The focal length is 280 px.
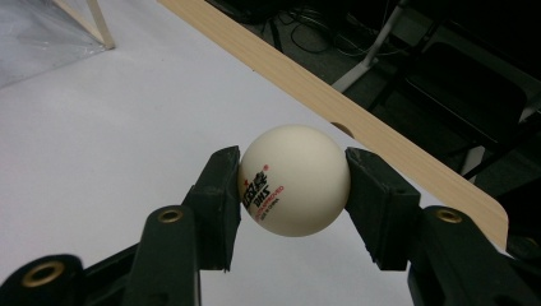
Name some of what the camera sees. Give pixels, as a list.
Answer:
- white ping-pong ball (294, 180)

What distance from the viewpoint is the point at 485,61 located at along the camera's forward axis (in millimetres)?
1091

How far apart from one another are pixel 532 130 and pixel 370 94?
748 mm

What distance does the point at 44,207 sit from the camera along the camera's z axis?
0.227 m

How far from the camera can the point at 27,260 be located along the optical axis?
204 millimetres

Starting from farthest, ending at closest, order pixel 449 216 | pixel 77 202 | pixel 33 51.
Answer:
pixel 33 51 > pixel 77 202 > pixel 449 216

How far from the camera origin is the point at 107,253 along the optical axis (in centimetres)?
21.9

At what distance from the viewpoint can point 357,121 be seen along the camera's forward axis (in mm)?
410

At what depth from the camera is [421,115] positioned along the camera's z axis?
59.22 inches

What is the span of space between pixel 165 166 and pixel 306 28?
1687 mm

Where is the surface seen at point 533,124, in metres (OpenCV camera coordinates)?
(0.786, -0.084, 0.821)

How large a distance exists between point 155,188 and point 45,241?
0.088 meters

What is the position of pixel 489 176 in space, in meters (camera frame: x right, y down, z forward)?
(1.088, 0.120, 1.365)

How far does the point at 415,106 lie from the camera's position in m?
1.532

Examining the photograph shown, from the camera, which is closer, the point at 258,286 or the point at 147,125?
the point at 258,286

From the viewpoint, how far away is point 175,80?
1.126 feet

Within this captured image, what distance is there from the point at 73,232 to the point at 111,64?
0.686ft

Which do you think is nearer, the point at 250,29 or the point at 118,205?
the point at 118,205
